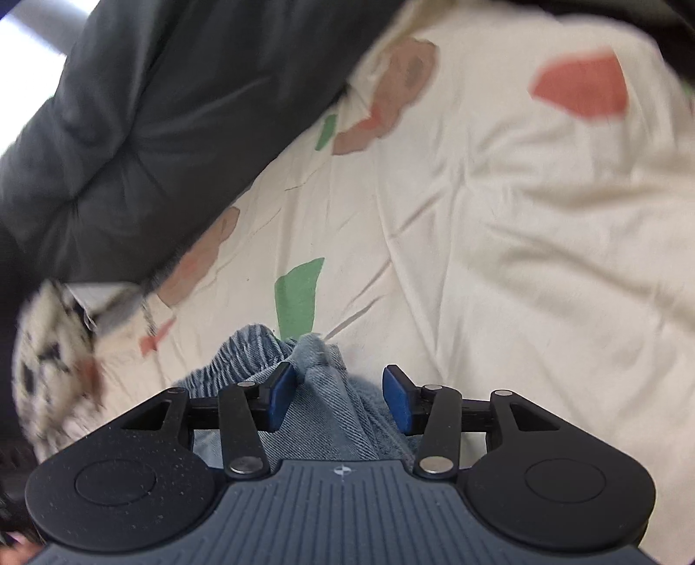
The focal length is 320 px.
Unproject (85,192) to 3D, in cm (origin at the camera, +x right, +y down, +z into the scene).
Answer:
(-43.6, -17.1, 38.3)

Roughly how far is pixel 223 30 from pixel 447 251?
1.140ft

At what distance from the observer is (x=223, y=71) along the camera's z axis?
295 millimetres

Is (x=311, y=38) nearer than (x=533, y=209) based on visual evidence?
No

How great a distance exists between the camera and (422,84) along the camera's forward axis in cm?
23.5

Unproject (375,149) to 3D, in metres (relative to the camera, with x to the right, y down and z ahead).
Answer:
(0.025, -0.131, 0.269)

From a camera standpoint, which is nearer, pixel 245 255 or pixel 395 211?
pixel 395 211

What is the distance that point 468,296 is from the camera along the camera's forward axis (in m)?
0.177

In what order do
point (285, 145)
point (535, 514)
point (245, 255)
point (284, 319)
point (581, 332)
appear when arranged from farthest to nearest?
point (285, 145), point (245, 255), point (284, 319), point (581, 332), point (535, 514)

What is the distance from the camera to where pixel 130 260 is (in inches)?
18.39

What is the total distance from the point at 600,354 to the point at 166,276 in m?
0.565

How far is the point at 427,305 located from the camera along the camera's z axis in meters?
0.189

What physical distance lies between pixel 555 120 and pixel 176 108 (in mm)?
410

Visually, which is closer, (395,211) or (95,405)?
(395,211)

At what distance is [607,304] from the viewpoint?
0.419 feet

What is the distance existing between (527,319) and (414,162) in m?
0.148

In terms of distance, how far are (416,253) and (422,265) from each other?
0.036ft

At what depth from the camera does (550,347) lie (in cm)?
14.1

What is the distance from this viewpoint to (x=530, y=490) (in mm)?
46

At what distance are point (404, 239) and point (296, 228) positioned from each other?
0.121 metres

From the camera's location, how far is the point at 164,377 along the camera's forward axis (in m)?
0.355

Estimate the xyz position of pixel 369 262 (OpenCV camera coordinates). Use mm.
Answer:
(15, -23, 225)

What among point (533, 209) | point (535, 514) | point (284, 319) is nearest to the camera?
point (535, 514)
